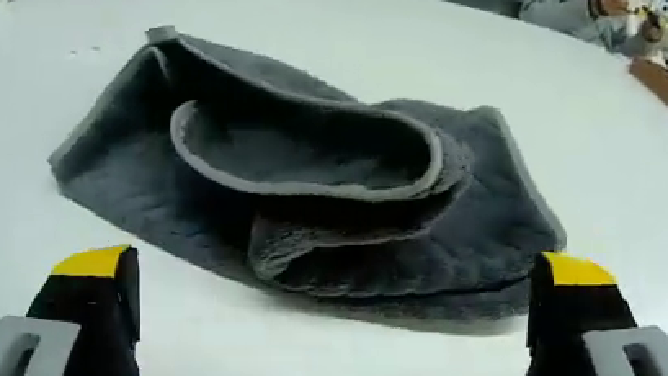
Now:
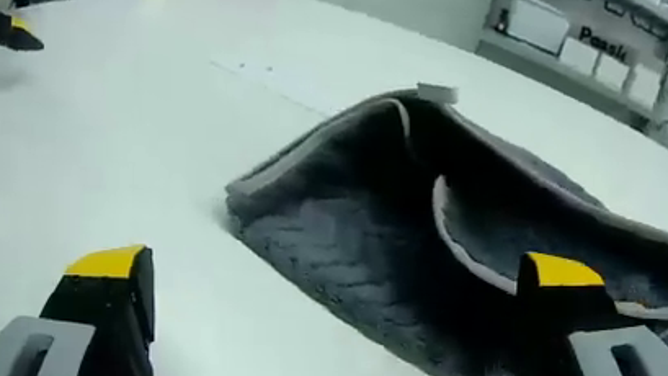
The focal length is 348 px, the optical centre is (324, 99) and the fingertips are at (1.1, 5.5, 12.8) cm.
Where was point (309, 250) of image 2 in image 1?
[115, 191]
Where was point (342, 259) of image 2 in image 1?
[137, 191]
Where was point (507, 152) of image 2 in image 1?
[232, 66]
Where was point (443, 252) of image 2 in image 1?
[186, 165]
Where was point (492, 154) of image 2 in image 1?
[225, 70]
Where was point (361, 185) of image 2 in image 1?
[153, 126]
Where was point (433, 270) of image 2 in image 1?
[198, 184]
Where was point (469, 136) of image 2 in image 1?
[206, 59]
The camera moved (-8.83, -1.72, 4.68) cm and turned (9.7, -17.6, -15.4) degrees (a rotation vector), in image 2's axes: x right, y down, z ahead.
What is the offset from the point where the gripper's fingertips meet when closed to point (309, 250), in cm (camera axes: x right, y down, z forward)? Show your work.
In image 1: (115, 191)
Lens distortion: too large to triangulate
Estimated depth: about 18.3 cm
Right of the camera: about -0.8 cm
Down from the camera: about 8.6 cm
From the fingertips = (right, down, depth) - fingertips = (-0.8, 8.6, 18.3) - (1.1, 5.5, 12.8) = (-1.9, 3.1, 5.5) cm
Would closing now pinch that exact spot? no
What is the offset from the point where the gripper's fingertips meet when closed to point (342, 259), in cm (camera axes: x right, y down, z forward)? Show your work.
In image 1: (137, 191)
Lens distortion: too large to triangulate
Estimated depth: about 18.1 cm
Right of the camera: about 1.0 cm
Down from the camera: about 9.0 cm
From the fingertips = (right, down, depth) - fingertips = (1.0, 9.0, 18.1) - (1.1, 5.5, 12.8) = (-0.1, 3.5, 5.3) cm
Would closing now pinch that exact spot? no
